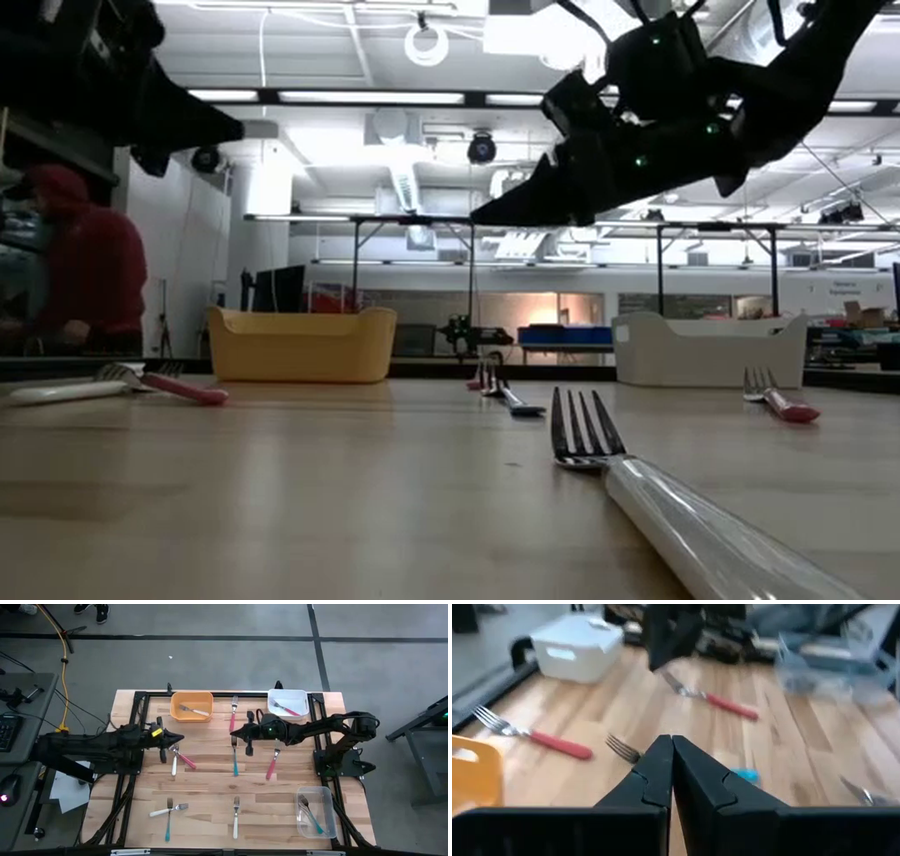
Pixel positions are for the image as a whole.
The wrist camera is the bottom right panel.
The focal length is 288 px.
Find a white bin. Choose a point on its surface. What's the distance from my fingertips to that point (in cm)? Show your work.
Where the fingertips would meet: at (674, 749), depth ~ 11.0 cm
White bin: at (579, 645), depth ~ 51.2 cm
Forward = object depth - fingertip depth = 51.2 - 11.0 = 40.2 cm
Right of the fingertips ~ -13.2 cm
Down from the fingertips ~ -11.6 cm
Straight-line distance = sqrt(forward**2 + right**2 + down**2) = sqrt(40.2**2 + (-13.2)**2 + (-11.6)**2) = 43.9 cm
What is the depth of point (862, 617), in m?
0.616
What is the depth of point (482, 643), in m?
2.958
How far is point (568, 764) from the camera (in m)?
0.373
